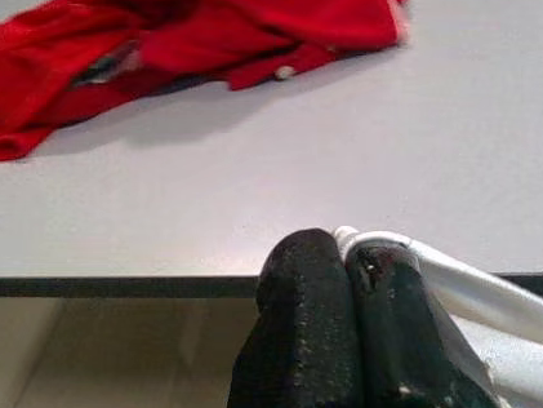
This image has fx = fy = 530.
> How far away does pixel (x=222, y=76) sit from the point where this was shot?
Roughly 38.3 centimeters from the viewpoint.
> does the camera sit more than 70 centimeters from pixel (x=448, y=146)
no
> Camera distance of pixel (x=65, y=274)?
I'd say 26.2 centimeters.
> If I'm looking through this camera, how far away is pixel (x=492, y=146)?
28.2 centimeters or so.
